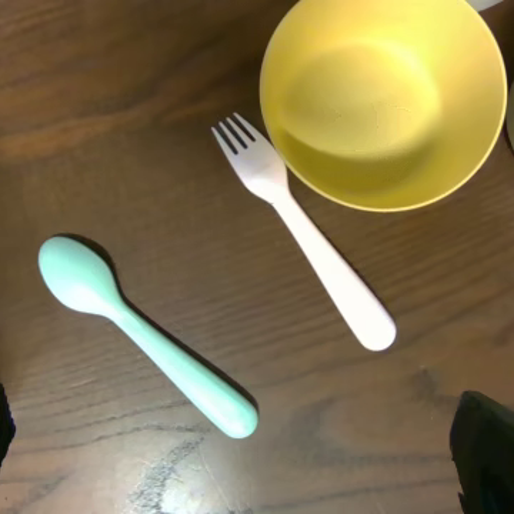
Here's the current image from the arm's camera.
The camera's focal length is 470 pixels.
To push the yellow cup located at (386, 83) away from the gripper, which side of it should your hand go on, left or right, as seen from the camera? left
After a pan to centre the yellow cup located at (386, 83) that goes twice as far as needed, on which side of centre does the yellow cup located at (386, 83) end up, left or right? left
